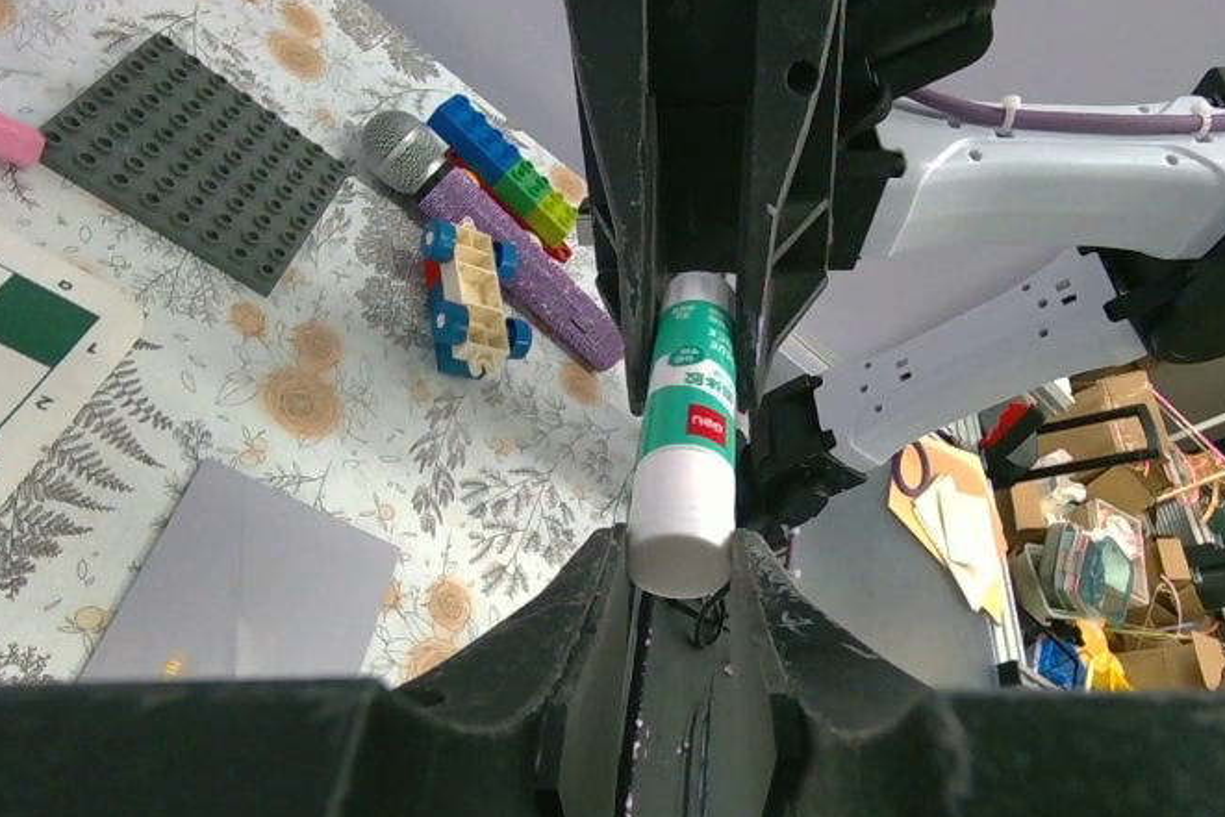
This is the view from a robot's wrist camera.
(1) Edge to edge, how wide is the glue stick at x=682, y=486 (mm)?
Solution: The glue stick at x=682, y=486 has a width of 18 mm.
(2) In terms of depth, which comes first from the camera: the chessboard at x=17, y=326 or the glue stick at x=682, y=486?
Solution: When the chessboard at x=17, y=326 and the glue stick at x=682, y=486 are compared by distance to the camera, the closer is the glue stick.
